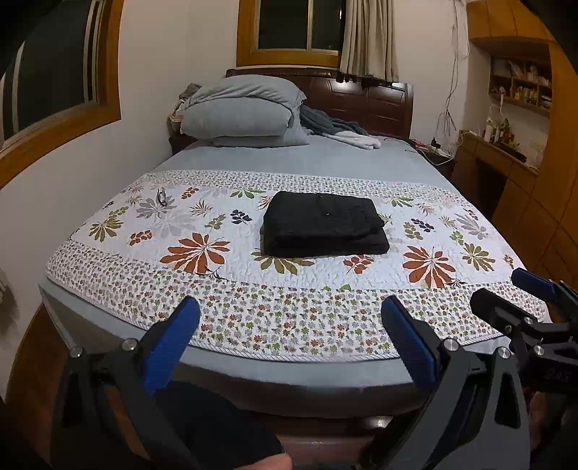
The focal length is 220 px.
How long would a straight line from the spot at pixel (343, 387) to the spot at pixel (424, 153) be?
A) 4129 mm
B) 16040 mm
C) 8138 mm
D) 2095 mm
D) 2095 mm

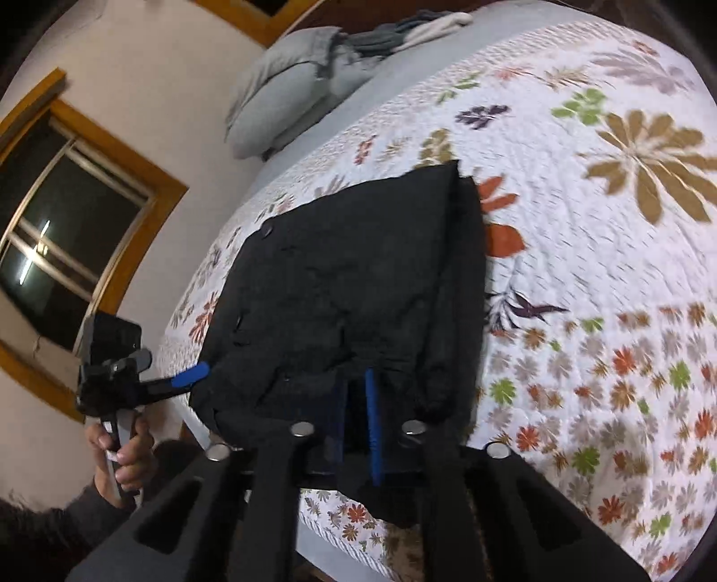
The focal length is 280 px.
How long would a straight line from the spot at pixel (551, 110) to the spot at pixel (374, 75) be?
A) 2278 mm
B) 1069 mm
B) 1069 mm

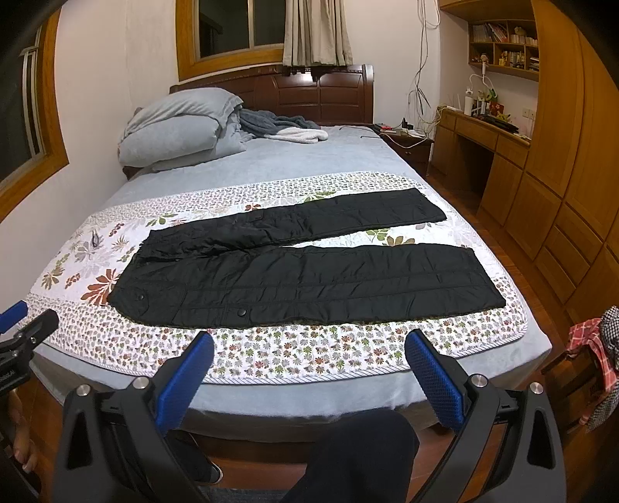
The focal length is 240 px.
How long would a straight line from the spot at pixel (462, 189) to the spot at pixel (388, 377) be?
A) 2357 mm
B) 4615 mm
A) 2357 mm

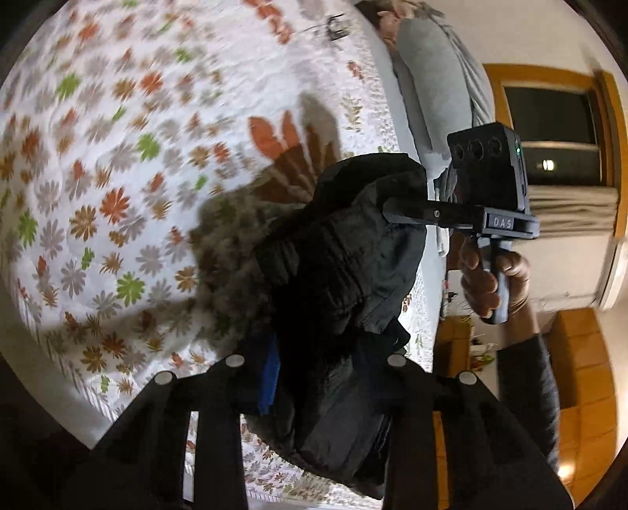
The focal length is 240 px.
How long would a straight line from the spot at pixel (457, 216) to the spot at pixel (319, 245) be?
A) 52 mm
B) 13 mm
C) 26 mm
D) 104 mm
D) 104 mm

